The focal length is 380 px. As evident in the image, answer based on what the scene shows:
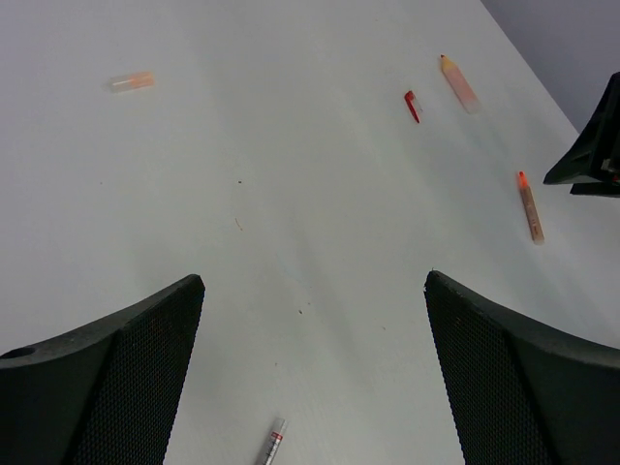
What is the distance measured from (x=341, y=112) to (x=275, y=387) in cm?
31.2

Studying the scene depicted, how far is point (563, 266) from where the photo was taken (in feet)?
1.537

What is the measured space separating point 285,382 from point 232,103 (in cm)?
28.5

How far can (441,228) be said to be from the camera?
1.404 feet

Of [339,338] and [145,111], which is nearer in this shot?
[339,338]

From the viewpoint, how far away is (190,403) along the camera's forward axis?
280 mm

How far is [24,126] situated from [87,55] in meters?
0.100

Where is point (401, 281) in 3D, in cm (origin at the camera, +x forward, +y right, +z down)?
(38.2, 8.7, 4.7)

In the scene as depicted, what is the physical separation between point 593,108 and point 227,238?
0.663 metres

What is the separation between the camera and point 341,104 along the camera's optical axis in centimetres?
45.6

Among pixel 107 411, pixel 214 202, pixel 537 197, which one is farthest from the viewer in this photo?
pixel 537 197

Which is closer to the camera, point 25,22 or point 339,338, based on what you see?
point 339,338

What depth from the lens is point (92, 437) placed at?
0.078m

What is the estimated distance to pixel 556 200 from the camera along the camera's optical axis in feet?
1.694

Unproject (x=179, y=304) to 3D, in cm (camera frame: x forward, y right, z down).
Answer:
(12.6, -4.5, 2.3)

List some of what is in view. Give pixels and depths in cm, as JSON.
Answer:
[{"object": "short cap", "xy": [414, 106], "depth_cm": 49.8}, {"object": "long cap", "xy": [460, 81], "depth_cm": 55.0}]

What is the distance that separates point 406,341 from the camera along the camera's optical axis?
35.8 centimetres

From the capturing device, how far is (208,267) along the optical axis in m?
0.326
